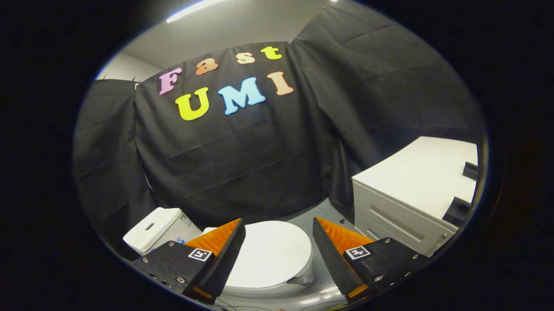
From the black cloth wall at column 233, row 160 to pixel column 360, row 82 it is 1138 millimeters.
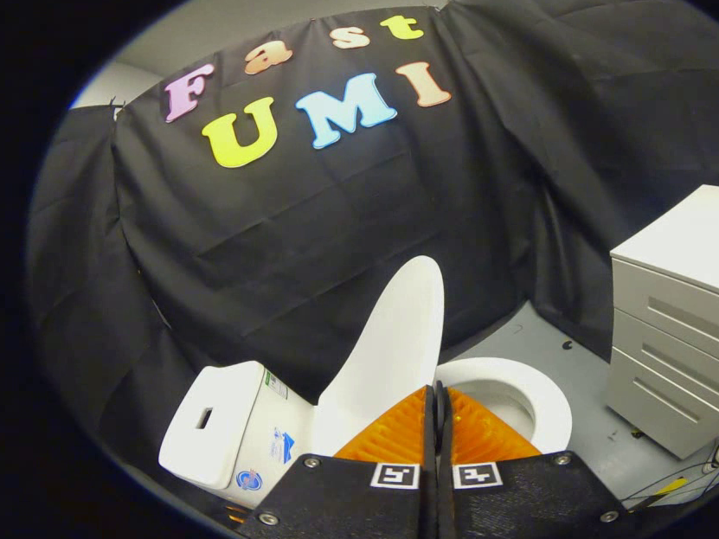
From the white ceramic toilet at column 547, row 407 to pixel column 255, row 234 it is 1076 millimeters.
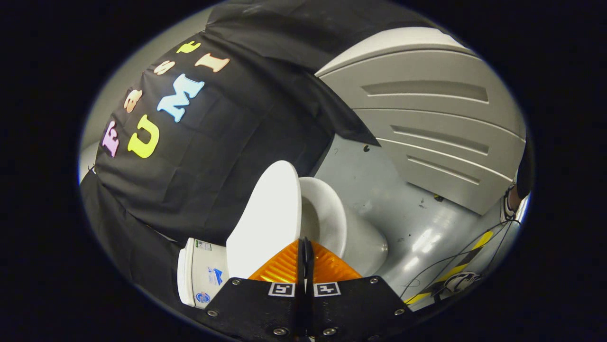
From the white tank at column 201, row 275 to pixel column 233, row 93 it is 1148 millimeters.
